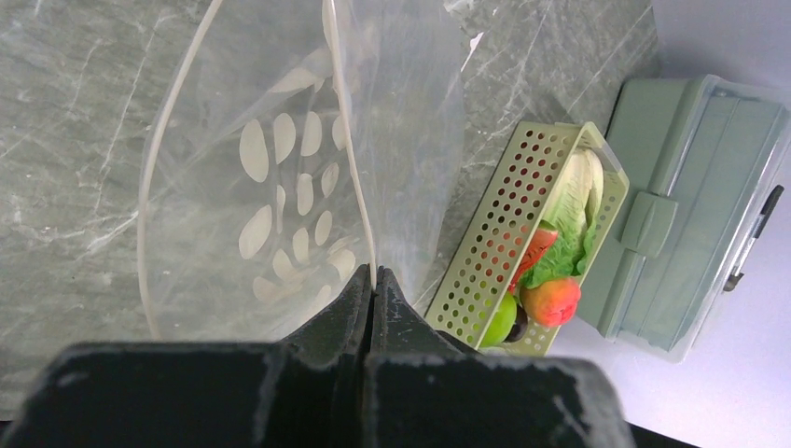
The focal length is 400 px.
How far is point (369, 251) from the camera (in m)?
0.383
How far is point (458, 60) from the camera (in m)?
0.382
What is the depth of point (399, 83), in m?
0.351
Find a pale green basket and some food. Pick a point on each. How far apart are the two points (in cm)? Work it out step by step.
Pale green basket: pixel (509, 212), depth ≈ 45.0 cm
Food: pixel (504, 317), depth ≈ 46.4 cm
Difference across the image ≈ 12.1 cm
Depth difference = 46.4 − 45.0 = 1.4 cm
Straight-line distance = √(difference across the image² + depth difference²) = √(12.1² + 1.4²) = 12.2 cm
